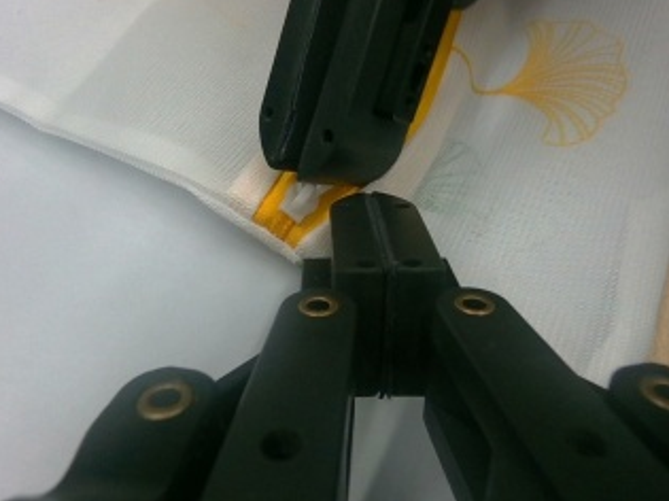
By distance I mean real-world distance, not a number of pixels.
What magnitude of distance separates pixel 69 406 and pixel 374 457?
0.224 ft

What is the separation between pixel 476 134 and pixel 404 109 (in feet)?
0.131

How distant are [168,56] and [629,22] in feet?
0.464

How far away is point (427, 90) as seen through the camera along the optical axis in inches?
5.19

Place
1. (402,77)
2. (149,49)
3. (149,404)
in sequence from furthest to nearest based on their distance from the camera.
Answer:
(149,49), (402,77), (149,404)

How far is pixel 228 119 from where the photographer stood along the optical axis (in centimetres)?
13.4

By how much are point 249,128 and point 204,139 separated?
1.3cm

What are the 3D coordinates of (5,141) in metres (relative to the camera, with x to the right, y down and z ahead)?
(-0.098, -0.033, 0.137)

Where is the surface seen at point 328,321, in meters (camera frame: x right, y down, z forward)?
(-0.001, 0.010, 0.063)

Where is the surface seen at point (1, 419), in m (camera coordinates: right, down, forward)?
(-0.073, 0.037, 0.102)

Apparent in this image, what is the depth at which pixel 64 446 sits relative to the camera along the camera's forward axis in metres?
0.099

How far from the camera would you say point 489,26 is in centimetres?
14.2

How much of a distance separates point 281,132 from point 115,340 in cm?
6.2

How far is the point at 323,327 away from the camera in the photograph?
6.2 centimetres

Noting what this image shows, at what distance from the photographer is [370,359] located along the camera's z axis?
77mm

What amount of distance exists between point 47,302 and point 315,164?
0.075m

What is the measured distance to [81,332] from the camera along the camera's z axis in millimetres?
110

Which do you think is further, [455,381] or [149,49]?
[149,49]

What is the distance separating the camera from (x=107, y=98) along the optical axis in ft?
0.455

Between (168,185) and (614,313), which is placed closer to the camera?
(614,313)

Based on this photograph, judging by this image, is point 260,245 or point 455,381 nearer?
point 455,381

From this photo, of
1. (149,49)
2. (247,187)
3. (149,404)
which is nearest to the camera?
(149,404)

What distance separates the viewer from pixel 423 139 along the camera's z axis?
12.9 centimetres
